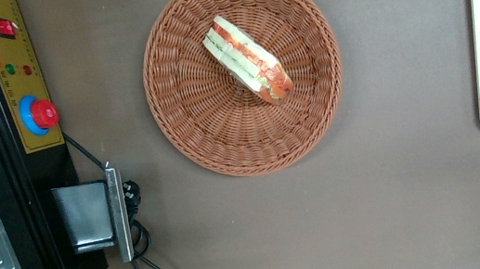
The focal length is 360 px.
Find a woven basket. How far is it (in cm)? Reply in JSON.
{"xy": [236, 134], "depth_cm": 59.2}
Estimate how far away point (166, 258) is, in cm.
65.7
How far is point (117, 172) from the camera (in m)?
0.539
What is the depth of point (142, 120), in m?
0.591
